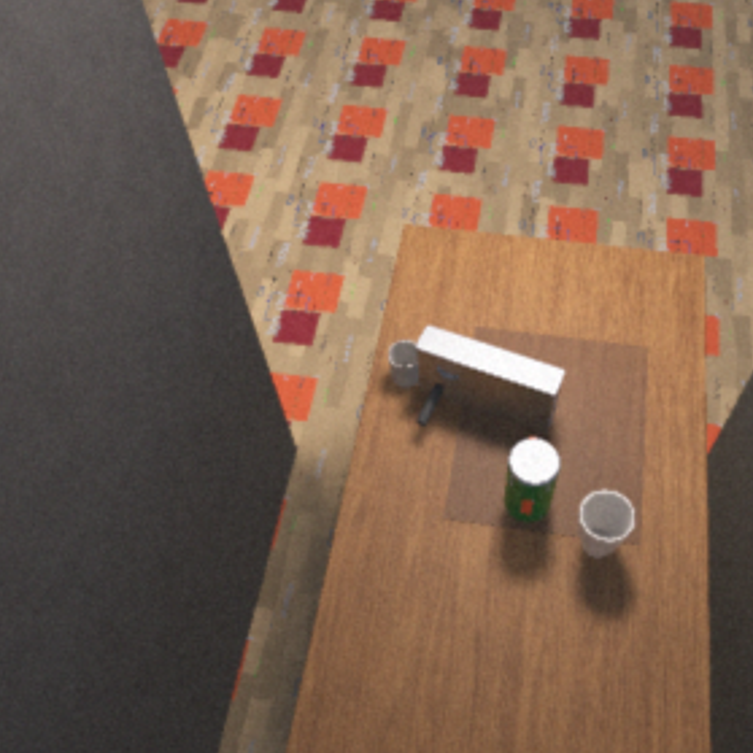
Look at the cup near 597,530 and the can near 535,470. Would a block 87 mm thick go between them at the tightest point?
no
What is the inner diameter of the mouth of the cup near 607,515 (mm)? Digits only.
65
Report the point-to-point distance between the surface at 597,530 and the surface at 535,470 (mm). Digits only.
153
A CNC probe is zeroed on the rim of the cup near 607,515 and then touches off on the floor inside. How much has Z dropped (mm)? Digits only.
88
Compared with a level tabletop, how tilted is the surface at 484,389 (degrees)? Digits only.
90
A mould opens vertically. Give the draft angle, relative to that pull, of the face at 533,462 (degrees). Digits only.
89
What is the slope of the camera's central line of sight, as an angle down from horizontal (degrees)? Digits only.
56
